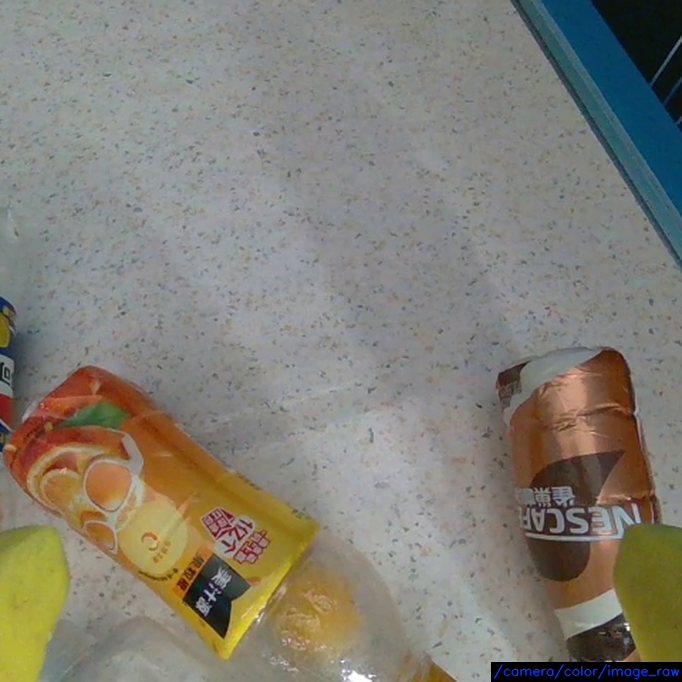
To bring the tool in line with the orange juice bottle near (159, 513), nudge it left.
